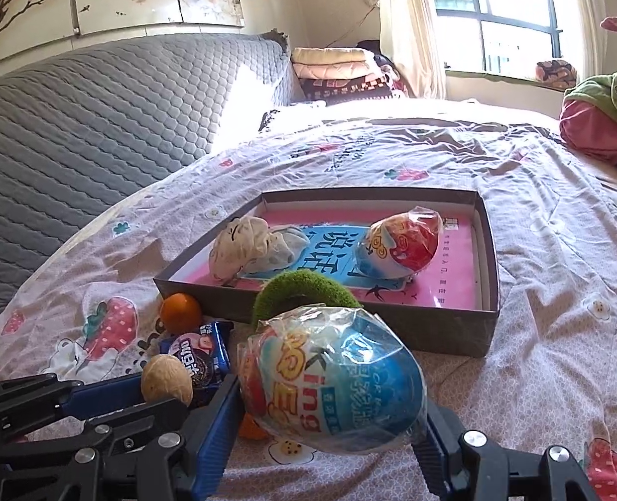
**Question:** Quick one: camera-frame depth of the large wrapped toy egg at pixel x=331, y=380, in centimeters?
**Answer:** 8 centimeters

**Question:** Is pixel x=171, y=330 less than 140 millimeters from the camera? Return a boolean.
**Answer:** false

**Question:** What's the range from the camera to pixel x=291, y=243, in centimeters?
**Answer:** 30 centimeters

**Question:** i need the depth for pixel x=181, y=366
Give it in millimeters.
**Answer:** 148 millimeters

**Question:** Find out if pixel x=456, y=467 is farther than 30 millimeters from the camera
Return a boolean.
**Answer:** true

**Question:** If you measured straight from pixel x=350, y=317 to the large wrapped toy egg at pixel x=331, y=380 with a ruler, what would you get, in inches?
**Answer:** 1 inch

